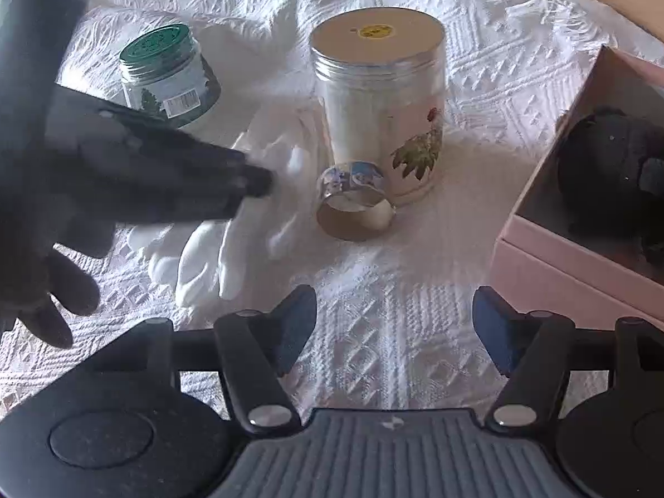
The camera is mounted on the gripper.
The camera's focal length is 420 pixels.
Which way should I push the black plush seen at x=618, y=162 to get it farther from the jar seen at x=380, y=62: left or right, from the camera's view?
Right
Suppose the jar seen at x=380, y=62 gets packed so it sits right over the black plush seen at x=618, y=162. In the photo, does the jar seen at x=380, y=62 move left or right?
Right
